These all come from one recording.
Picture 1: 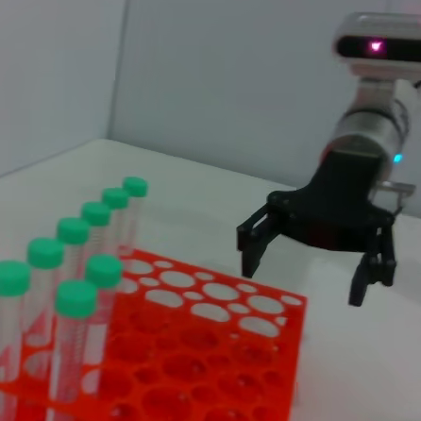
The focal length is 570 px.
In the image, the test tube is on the left.
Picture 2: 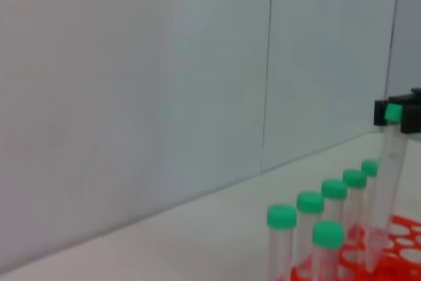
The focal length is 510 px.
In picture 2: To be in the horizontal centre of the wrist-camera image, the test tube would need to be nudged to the left.
